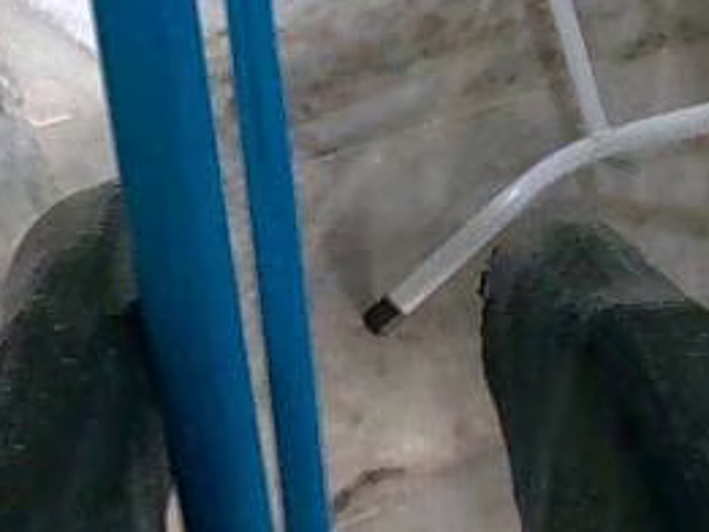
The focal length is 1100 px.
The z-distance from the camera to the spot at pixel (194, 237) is 7.0 centimeters.
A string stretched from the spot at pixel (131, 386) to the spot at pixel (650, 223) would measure 108.9 centimeters.
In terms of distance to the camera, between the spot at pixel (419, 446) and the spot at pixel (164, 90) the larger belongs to the spot at pixel (419, 446).
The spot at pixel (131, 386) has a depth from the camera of 7.1 centimeters.
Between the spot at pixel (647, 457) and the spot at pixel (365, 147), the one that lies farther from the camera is the spot at pixel (365, 147).
